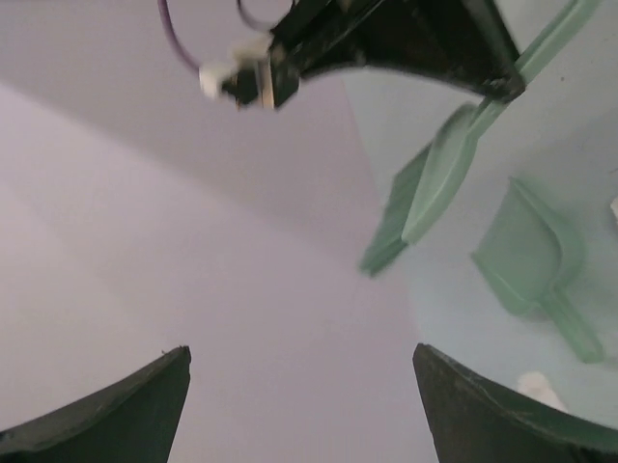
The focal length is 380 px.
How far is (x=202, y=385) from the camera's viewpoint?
2.083ft

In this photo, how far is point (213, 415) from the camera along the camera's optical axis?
2.084ft

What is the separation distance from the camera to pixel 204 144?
0.662 metres

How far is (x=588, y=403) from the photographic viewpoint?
0.431 meters

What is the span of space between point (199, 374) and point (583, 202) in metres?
0.598

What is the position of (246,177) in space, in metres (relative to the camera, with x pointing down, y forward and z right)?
(-0.111, 0.683, -0.116)

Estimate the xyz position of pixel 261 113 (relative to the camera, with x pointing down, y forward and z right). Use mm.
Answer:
(-234, 699, -92)

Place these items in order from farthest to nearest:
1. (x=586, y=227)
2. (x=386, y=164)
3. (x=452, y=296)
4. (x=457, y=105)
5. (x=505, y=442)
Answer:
(x=386, y=164)
(x=452, y=296)
(x=457, y=105)
(x=586, y=227)
(x=505, y=442)

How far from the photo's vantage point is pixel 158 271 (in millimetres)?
605

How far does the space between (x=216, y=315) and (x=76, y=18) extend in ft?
1.690

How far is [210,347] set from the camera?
64.3cm

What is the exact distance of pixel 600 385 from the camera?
412 mm

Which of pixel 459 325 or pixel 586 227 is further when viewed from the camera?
pixel 459 325

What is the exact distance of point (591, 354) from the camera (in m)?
0.412

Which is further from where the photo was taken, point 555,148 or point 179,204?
point 179,204

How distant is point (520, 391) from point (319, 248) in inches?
15.45

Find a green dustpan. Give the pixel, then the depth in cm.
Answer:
(531, 256), 45.8 cm
